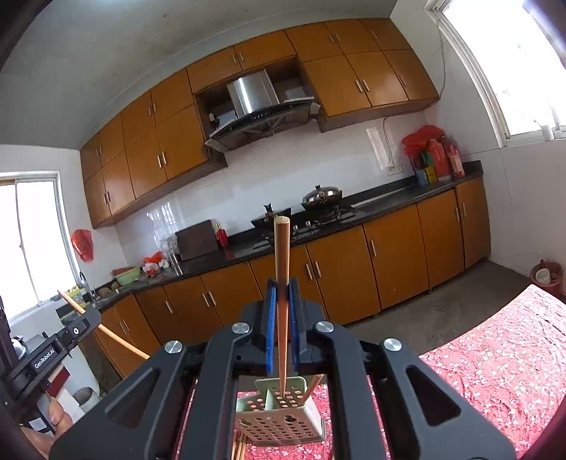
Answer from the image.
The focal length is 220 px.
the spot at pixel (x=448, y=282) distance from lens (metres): 1.35
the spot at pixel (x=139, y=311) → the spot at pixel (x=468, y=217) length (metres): 2.81
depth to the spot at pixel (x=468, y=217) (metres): 1.21
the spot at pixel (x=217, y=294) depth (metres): 1.44
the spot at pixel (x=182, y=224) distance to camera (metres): 2.01
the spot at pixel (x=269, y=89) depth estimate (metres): 1.46
